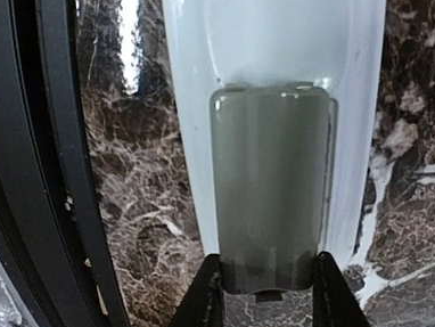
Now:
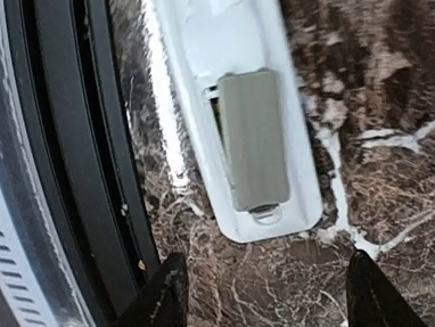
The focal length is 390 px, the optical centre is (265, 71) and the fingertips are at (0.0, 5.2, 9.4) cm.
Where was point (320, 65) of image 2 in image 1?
[405, 72]
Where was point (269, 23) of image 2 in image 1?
[370, 5]
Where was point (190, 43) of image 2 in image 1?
[219, 21]
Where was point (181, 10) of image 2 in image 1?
out of view
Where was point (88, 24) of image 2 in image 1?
out of view
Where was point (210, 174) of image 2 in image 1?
[202, 196]
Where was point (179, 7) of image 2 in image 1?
out of view
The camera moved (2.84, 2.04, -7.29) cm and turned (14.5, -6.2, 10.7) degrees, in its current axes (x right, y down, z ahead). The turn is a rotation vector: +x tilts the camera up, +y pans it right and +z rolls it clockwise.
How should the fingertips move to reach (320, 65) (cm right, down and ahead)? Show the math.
Match in image 1: (405, 72)
Lens distortion: small
Without the rotation = (405, 72) rotated by (-14.5, 6.2, -10.7) degrees = (466, 142)
Shift in x = 466 - 320 = 146 px
Pixels from centre = 466 - 265 = 201 px
Depth = (focal length · move right - pixels from centre · move ahead) / shift = (390 · 2.84 - 201 · (-7.29)) / 146 = (1107.6 - (-1465.29)) / 146 = 2572.89 / 146 = 17.6 cm
Right of the camera = (x - centre x) · depth / focal length = (320 - 265) · 17.6 / 390 = 2.5 cm
Down from the camera = (y - centre y) · depth / focal length = (65 - 71) · 17.6 / 390 = -0.3 cm
From the fingertips = (right, down, depth) - fingertips = (2.5, -0.3, 17.6) - (0.0, 5.2, 9.4) = (2.5, -5.5, 8.2) cm
Between the fingers? no
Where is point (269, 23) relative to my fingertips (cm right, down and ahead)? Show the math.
Match in image 1: (370, 5)
Lens distortion: small
Without the rotation = (370, 5) rotated by (-14.5, 6.2, -10.7) degrees = (409, 81)
Shift in x = 409 - 269 = 140 px
Pixels from centre = 409 - 265 = 144 px
Depth = (focal length · move right - pixels from centre · move ahead) / shift = (390 · 2.84 - 144 · (-7.29)) / 140 = (1107.6 - (-1049.76)) / 140 = 2157.36 / 140 = 15.4 cm
Right of the camera = (x - centre x) · depth / focal length = (269 - 265) · 15.4 / 390 = 0.2 cm
Down from the camera = (y - centre y) · depth / focal length = (23 - 71) · 15.4 / 390 = -1.9 cm
From the fingertips = (right, down, depth) - fingertips = (0.2, -1.9, 15.4) - (0.0, 5.2, 9.4) = (0.2, -7.1, 6.0) cm
Between the fingers? no
